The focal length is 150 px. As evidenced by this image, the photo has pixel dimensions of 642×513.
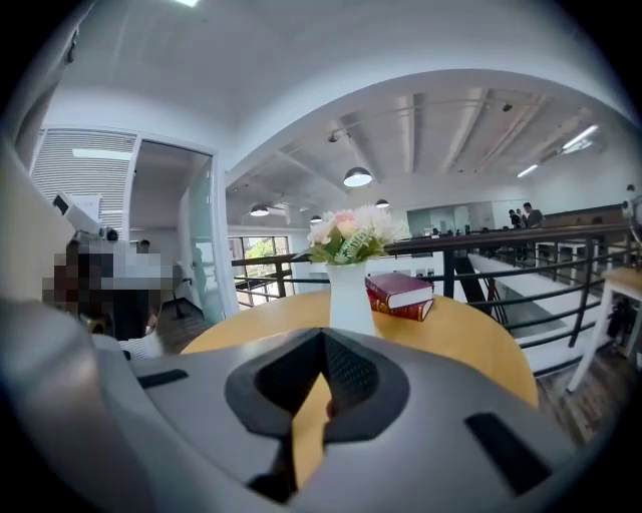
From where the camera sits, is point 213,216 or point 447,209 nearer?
point 213,216

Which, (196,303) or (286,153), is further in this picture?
(286,153)

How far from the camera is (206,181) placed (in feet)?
4.900

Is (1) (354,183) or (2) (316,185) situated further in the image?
(2) (316,185)

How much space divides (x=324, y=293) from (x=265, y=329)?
1.372ft

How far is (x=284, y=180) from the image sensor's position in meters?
4.444

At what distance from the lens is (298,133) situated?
1188mm

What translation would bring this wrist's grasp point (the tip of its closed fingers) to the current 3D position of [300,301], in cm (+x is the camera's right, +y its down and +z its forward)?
(-10.3, 18.1, 64.2)

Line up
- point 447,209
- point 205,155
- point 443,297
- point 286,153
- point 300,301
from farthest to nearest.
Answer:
point 447,209 > point 286,153 > point 205,155 > point 300,301 > point 443,297

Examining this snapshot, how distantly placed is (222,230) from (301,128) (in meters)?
1.357

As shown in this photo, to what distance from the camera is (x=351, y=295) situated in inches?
9.67

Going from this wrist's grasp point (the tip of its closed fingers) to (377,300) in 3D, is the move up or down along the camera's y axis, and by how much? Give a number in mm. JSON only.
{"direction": "down", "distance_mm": 106}

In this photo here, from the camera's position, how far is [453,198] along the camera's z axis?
411.0 centimetres

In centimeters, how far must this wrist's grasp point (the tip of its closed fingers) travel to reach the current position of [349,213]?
18.1

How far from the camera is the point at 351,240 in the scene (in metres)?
0.217

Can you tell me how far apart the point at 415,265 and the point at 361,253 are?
220.71 inches

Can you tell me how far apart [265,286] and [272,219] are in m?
2.579

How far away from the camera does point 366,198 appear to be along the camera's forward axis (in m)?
5.643

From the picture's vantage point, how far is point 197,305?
8.358 ft

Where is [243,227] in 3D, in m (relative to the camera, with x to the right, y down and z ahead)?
(-2.522, -0.883, 4.496)

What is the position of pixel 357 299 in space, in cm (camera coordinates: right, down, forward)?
(6.0, 7.4, 24.6)

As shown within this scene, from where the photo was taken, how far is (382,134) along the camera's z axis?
2.965 meters

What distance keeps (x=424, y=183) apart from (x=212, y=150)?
19.847ft

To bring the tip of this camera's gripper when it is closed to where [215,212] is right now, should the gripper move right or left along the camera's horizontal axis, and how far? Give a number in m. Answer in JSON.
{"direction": "left", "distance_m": 1.205}

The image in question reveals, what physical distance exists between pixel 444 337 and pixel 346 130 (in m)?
3.367

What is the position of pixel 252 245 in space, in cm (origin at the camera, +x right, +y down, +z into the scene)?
(-251.1, -34.0, 516.8)

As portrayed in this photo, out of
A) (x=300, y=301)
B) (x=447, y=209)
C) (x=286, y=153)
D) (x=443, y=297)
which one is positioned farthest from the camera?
(x=447, y=209)
